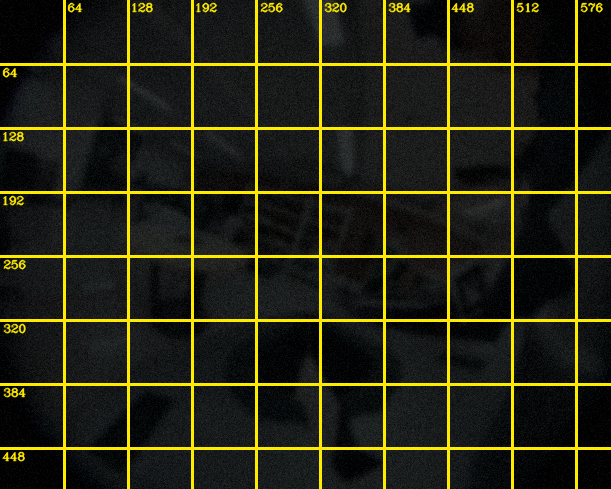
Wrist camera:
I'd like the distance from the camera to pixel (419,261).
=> The camera's distance to pixel (419,261) comes out to 312 centimeters.
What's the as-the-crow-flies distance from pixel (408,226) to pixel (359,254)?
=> Straight-line distance, pixel (408,226) to pixel (359,254): 175 centimeters.
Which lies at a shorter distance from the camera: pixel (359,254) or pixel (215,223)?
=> Of pixel (359,254) and pixel (215,223), nearest the camera position is pixel (359,254).
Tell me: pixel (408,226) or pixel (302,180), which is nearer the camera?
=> In the depth comparison of pixel (408,226) and pixel (302,180), the closer one is pixel (408,226).
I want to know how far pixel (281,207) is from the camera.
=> The distance from the camera to pixel (281,207) is 417 centimeters.
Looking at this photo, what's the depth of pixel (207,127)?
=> In this image, the depth of pixel (207,127) is roughly 269 centimeters.
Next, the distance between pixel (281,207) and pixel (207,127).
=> The segment joining pixel (281,207) and pixel (207,127) has a length of 305 centimeters.
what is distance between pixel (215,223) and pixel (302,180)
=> In the real scene, pixel (215,223) and pixel (302,180) are separated by 360 centimeters, point to point.
